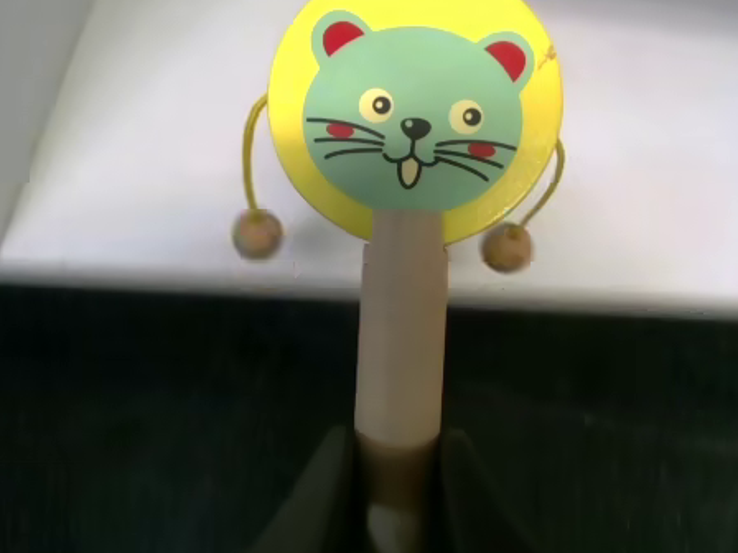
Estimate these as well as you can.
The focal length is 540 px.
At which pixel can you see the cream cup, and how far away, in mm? not in frame
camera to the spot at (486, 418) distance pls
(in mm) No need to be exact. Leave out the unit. 261
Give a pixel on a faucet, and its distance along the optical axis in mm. faucet not visible
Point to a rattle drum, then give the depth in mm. (415, 106), 91 millimetres
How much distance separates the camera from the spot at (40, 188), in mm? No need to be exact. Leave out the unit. 191
